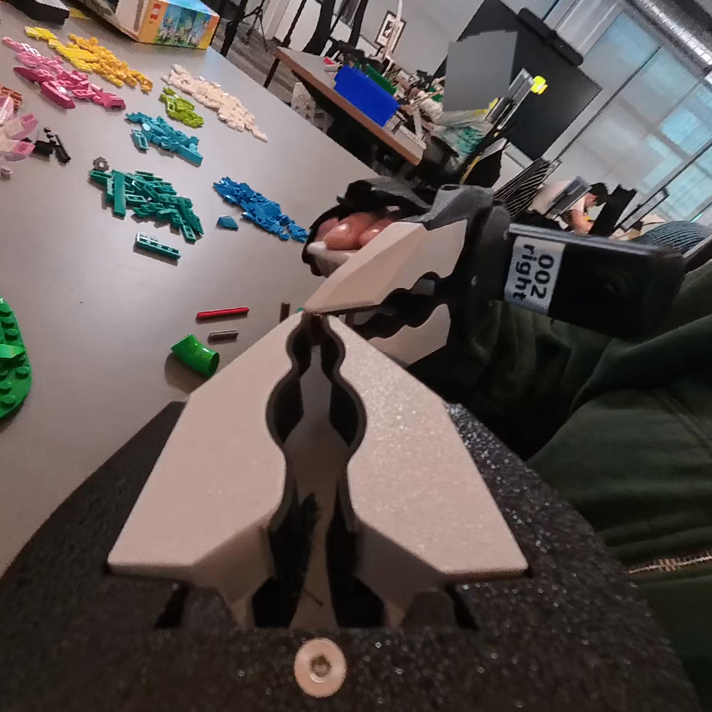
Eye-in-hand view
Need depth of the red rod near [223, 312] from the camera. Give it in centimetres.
30.6 centimetres
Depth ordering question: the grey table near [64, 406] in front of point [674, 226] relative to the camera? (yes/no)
yes
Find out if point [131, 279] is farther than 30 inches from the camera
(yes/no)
no
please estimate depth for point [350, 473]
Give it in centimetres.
7.9 centimetres
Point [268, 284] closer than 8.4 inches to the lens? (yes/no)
no
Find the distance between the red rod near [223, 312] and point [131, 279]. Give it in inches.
2.5 inches
